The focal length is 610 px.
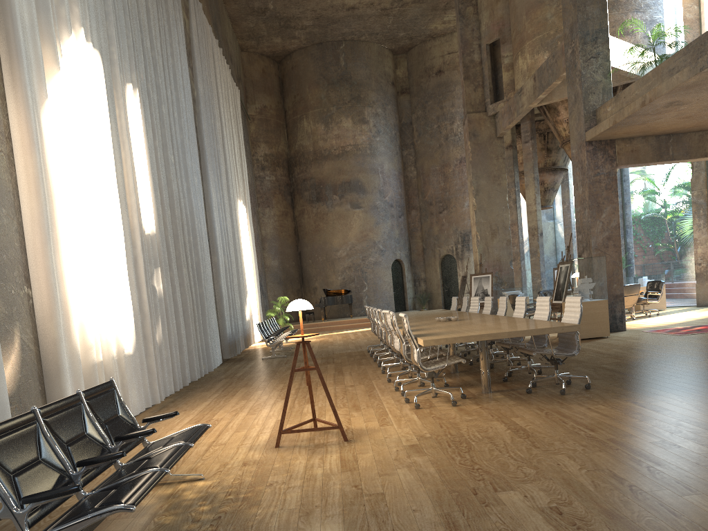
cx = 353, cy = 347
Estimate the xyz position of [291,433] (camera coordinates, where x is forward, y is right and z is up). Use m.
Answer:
(5.39, -0.55, -0.76)

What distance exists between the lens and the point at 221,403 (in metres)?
8.16

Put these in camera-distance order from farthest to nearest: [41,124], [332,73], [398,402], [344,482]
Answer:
[332,73] > [398,402] > [41,124] > [344,482]

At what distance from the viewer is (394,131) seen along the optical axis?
1029 inches

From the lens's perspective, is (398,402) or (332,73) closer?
(398,402)

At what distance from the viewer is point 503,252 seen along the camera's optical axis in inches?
755

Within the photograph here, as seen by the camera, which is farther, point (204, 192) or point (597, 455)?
point (204, 192)

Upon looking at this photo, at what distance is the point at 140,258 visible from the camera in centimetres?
795

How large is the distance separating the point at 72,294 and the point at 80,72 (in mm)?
2668

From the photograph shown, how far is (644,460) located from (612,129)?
9154 mm

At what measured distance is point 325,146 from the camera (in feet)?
82.5

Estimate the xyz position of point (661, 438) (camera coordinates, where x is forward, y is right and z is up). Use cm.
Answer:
(452, 229, -67)

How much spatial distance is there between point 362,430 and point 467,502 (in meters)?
2.24

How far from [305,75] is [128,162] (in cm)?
1944

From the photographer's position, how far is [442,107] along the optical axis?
83.6ft

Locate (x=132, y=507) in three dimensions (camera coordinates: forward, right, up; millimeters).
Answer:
(2784, -1015, -734)

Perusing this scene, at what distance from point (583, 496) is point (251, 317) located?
15462 millimetres

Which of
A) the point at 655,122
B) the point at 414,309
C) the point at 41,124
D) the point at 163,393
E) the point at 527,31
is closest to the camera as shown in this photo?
the point at 41,124

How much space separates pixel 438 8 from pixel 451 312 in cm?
1631

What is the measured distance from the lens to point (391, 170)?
25919 mm

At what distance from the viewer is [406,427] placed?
18.6 feet

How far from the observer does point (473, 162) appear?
1890 centimetres

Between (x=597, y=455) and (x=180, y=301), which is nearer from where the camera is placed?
(x=597, y=455)
